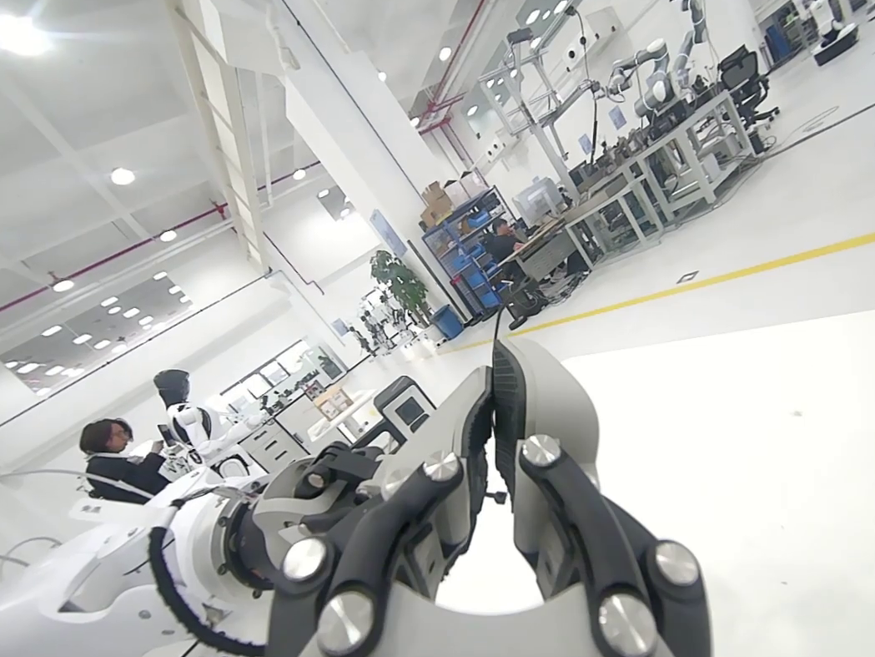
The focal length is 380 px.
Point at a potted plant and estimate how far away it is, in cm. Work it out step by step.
Position in the image: (399, 279)
Edges: (375, 255), (428, 312)
Apparent span = √((428 − 375)² + (312 − 255)²) = 78 px
Real span ≈ 119.3 cm
Depth = focal length × real span ÷ apparent span = 380 × 119.3 ÷ 78 = 581.2 cm
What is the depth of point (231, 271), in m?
6.423
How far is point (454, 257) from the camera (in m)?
4.782
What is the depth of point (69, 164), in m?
4.381
